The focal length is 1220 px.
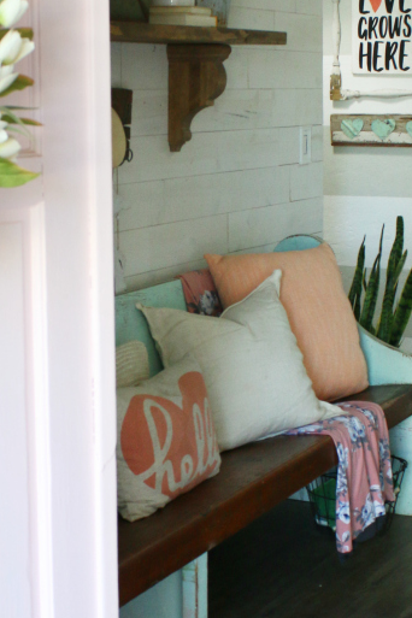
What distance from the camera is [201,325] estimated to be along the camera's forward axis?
11.4ft

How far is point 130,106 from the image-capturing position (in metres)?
3.56

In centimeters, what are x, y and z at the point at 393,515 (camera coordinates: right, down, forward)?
(65, 72, 432)

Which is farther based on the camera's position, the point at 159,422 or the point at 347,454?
the point at 347,454

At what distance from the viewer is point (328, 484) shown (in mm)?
3849

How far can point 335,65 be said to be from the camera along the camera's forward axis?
5.80 metres

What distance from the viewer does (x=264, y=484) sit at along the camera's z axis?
3.24 metres

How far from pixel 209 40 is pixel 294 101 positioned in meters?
1.12

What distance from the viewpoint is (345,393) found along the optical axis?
404 cm

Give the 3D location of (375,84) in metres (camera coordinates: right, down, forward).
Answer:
(0.79, -1.05, 5.75)

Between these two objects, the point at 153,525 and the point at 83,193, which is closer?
the point at 83,193

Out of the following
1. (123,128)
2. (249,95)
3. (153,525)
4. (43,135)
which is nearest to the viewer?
(43,135)

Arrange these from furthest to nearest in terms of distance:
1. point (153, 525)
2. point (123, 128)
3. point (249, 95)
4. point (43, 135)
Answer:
point (249, 95) > point (123, 128) > point (153, 525) > point (43, 135)

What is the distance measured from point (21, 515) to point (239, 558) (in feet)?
6.94

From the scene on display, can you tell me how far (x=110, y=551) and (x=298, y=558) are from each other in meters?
1.98

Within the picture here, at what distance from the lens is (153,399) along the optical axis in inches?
117

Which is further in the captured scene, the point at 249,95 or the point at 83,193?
the point at 249,95

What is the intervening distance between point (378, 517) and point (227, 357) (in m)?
0.89

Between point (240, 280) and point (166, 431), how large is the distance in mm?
1066

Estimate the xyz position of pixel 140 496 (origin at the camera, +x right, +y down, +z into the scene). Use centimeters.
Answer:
(-16, 45, 290)

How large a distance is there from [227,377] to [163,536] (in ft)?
2.51

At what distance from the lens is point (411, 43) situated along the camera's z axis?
562 cm

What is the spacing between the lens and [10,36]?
163cm
